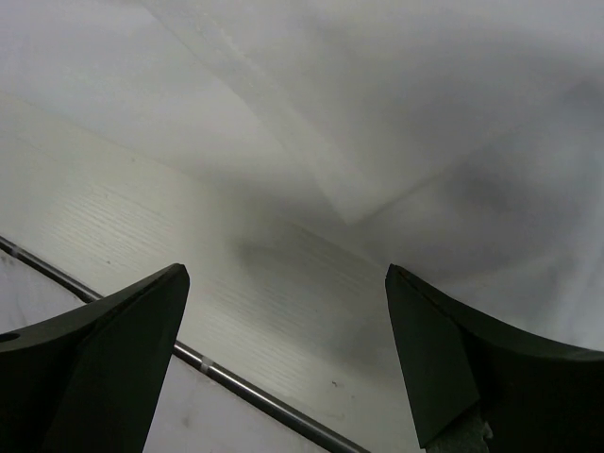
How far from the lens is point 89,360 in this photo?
0.264ft

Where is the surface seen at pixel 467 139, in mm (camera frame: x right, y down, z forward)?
(57, -32, 126)

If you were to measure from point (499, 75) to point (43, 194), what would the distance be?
9.68 inches

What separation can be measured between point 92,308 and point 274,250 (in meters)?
0.095

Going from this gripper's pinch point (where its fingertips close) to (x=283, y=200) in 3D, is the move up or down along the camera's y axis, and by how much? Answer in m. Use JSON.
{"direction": "up", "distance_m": 0.031}

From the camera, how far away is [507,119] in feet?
0.390

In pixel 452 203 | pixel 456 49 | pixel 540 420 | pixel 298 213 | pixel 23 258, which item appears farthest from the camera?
pixel 23 258

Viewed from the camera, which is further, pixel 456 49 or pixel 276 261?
pixel 276 261

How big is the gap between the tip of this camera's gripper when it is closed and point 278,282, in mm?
42

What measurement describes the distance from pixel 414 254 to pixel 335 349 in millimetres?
76

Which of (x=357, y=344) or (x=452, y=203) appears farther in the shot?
(x=357, y=344)

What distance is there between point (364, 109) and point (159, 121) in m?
0.094

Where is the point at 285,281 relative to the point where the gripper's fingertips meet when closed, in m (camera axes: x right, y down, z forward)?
(-0.002, 0.009, 0.038)

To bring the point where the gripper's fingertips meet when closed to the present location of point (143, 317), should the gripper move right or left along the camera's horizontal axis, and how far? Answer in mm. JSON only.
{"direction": "left", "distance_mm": 40}

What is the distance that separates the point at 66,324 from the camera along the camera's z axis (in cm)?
8.4

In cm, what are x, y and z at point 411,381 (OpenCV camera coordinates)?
(3.5, 4.8, 11.8)

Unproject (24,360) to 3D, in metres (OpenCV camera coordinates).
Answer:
(-0.047, 0.022, 0.062)

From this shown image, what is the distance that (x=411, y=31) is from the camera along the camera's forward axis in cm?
11.6

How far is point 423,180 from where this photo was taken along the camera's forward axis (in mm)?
138

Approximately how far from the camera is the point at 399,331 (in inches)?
5.19

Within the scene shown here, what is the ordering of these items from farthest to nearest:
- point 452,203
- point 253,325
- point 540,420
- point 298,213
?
1. point 253,325
2. point 298,213
3. point 452,203
4. point 540,420

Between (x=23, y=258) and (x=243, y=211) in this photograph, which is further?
(x=23, y=258)

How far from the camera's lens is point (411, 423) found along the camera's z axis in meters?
0.208

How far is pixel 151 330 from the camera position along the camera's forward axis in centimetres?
11.3

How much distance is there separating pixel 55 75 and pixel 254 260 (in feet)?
0.427

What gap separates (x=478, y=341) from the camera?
0.075m

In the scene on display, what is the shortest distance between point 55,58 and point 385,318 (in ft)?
0.648
